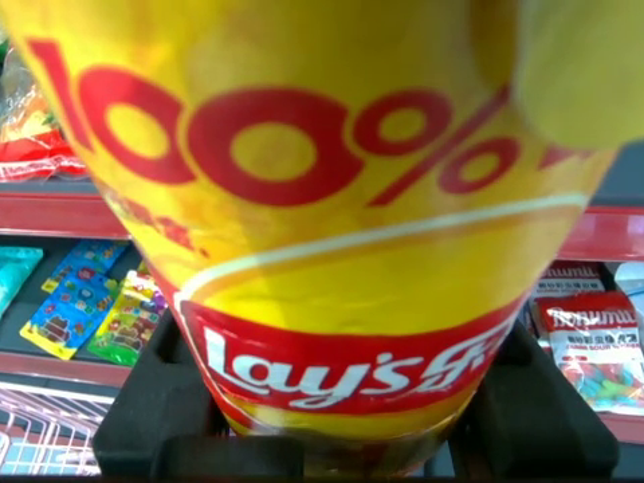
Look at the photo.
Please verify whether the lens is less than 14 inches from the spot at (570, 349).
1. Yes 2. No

2

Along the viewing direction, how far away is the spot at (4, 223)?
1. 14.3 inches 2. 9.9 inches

1

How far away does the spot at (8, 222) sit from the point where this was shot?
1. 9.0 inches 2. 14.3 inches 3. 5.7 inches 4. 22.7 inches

2

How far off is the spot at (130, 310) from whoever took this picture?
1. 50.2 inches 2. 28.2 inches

2

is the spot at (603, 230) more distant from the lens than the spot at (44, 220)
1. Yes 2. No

2

